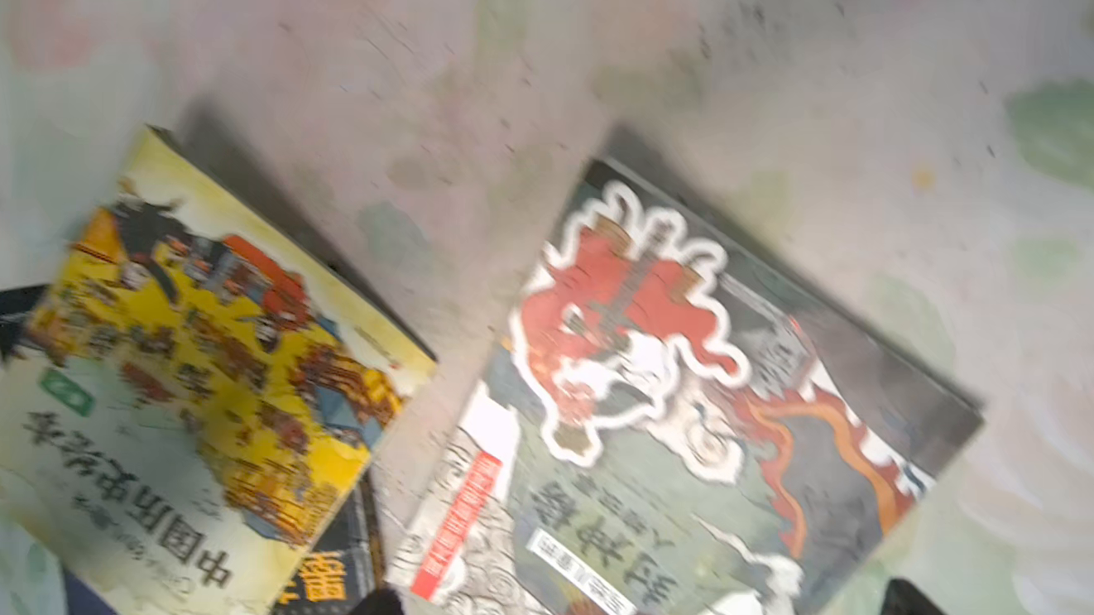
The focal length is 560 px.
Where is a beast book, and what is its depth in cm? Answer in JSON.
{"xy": [683, 418], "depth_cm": 24.0}
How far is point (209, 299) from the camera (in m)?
0.298
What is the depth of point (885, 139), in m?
0.205
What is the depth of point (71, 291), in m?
0.303
